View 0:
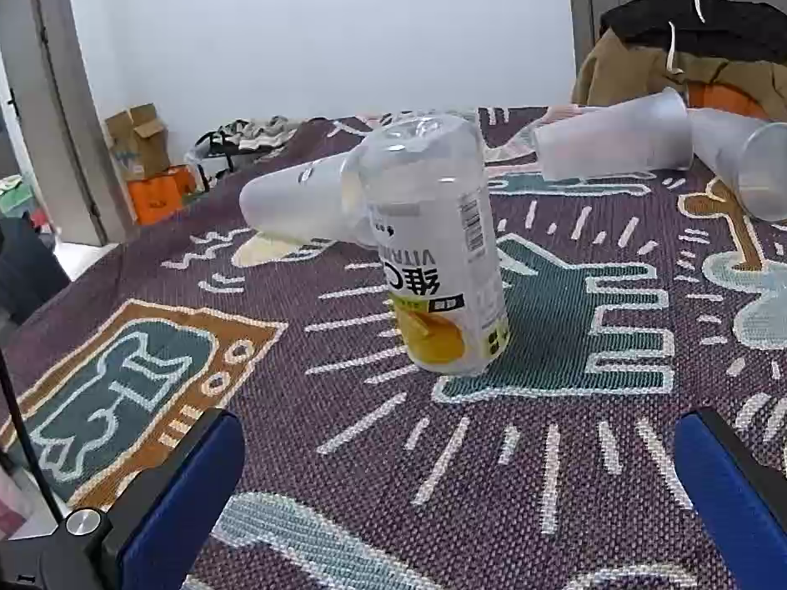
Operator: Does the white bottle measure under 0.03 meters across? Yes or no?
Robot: No.
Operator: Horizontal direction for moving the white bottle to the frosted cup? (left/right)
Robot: Right.
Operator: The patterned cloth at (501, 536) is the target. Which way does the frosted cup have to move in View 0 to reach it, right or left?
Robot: Left.
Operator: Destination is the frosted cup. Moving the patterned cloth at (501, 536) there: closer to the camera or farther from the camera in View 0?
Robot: Farther.
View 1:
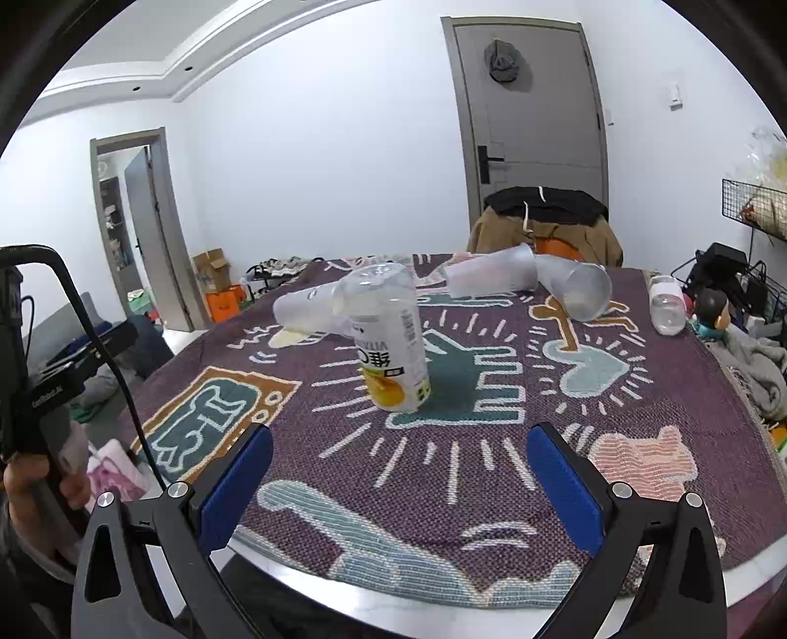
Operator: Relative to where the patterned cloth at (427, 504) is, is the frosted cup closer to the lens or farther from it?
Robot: Farther.
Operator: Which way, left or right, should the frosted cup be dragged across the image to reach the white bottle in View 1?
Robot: Left.
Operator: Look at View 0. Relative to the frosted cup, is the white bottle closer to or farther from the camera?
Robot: Closer.
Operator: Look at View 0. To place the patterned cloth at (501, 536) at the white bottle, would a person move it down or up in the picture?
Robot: Up.
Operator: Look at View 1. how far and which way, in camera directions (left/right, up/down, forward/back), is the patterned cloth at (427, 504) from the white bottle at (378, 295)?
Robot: Right by 0.037 meters, down by 0.154 meters, back by 0.042 meters.
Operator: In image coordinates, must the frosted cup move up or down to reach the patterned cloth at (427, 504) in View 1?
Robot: Down.
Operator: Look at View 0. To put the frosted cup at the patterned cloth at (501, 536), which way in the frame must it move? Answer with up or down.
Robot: Down.
